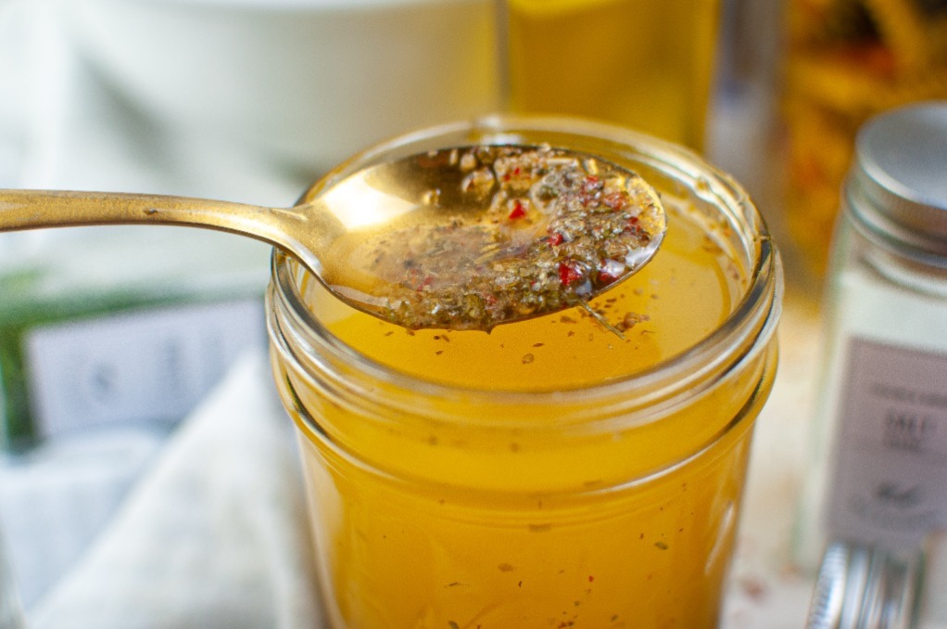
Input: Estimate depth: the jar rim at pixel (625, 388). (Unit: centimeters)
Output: Maybe 20.0 cm.
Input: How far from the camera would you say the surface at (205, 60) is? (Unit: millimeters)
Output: Roughly 328 mm.
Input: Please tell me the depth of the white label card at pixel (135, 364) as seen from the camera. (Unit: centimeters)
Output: Maybe 32.8 cm.
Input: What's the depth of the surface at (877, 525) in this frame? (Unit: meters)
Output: Approximately 0.273 m.
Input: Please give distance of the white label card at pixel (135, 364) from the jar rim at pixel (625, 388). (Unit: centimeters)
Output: About 15.6 cm.
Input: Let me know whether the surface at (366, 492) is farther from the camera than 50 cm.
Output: no
